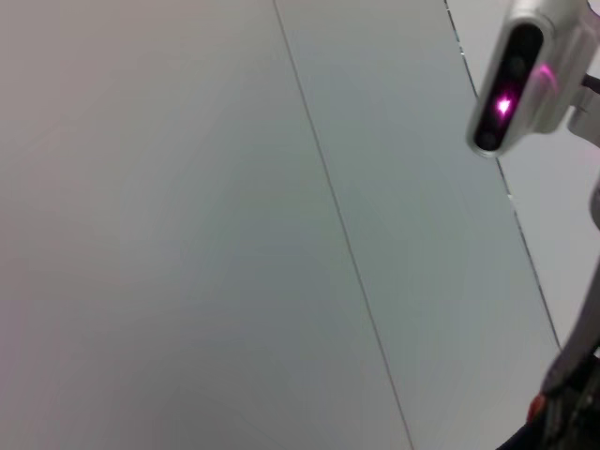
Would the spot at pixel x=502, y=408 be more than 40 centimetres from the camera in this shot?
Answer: Yes
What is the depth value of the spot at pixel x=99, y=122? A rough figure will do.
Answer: Approximately 0.42 metres
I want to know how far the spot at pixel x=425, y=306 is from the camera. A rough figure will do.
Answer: Approximately 0.61 metres
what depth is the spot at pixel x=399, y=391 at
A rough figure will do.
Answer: Approximately 0.57 metres
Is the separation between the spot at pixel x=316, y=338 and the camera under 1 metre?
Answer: Yes
